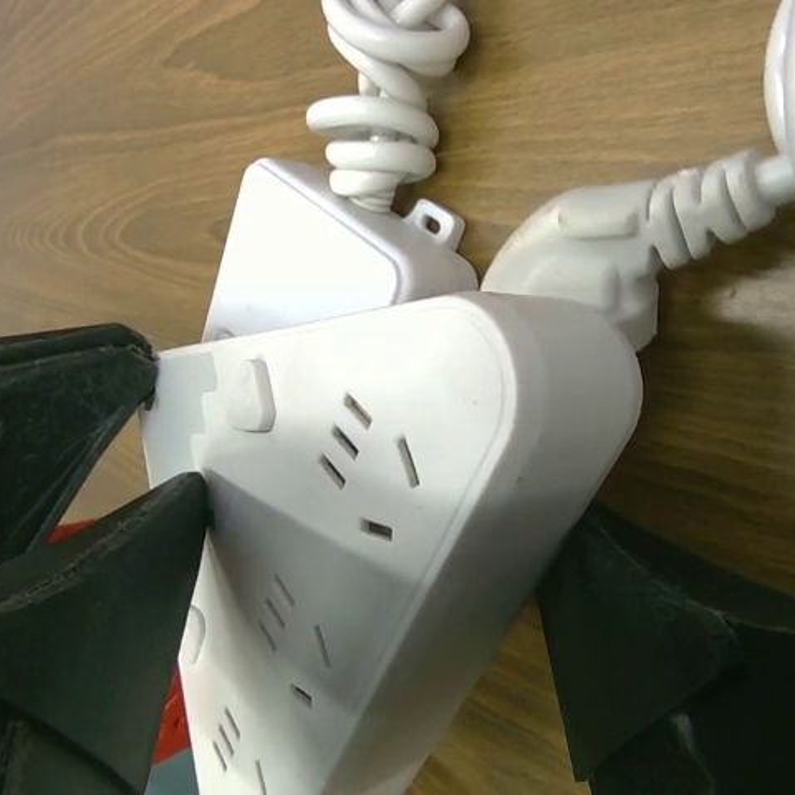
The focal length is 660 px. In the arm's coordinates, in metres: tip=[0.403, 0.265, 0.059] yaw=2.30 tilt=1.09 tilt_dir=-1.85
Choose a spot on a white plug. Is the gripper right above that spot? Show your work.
White plug: pixel (310, 255)
Going straight down, the gripper lands at: (366, 486)
Gap right in the image ≈ -0.031 m
Gap up in the image ≈ 0.058 m
Image right, in the arm's axes = (cos(yaw), sin(yaw)) = (cos(2.30), sin(2.30)) = (-0.666, 0.746)
Image up, in the arm's axes = (-sin(yaw), cos(yaw)) = (-0.746, -0.666)
Move = gap right * image right + gap up * image up = -0.031 * (-0.666, 0.746) + 0.058 * (-0.746, -0.666) = (-0.023, -0.062) m
New position = tip + move = (0.403, 0.265) + (-0.023, -0.062) = (0.380, 0.203) m
Length of the move = sqrt((-0.023)^2 + (-0.062)^2) = 0.066 m
Lined up (within 0.02 m)? 0.066 >= 0.02, so no
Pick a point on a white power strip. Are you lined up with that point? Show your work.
White power strip: pixel (403, 459)
Going straight down, the gripper lands at: (366, 486)
Gap right in the image ≈ 0.043 m
Gap up in the image ≈ 0.012 m
Image right, in the arm's axes = (cos(yaw), sin(yaw)) = (cos(2.30), sin(2.30)) = (-0.666, 0.746)
Image up, in the arm's axes = (-sin(yaw), cos(yaw)) = (-0.746, -0.666)
Move = gap right * image right + gap up * image up = 0.043 * (-0.666, 0.746) + 0.012 * (-0.746, -0.666) = (-0.038, 0.024) m
New position = tip + move = (0.403, 0.265) + (-0.038, 0.024) = (0.365, 0.289) m
Length of the move = sqrt((-0.038)^2 + 0.024^2) = 0.045 m
Lined up (within 0.02 m)? 0.045 >= 0.02, so no
